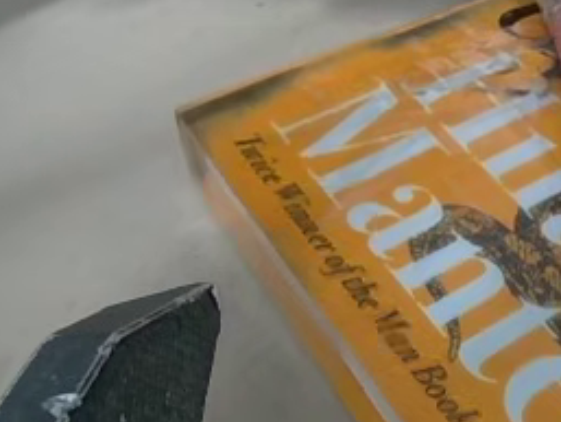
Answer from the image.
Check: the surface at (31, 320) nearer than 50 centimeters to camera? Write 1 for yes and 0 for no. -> 1
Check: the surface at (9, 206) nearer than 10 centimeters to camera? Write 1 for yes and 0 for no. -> 0
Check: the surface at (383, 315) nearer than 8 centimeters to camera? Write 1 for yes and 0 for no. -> 0
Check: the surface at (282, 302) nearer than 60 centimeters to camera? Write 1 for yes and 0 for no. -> 1
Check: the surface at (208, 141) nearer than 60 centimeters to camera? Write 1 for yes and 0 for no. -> 1
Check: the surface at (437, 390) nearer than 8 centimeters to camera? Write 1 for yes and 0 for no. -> 0
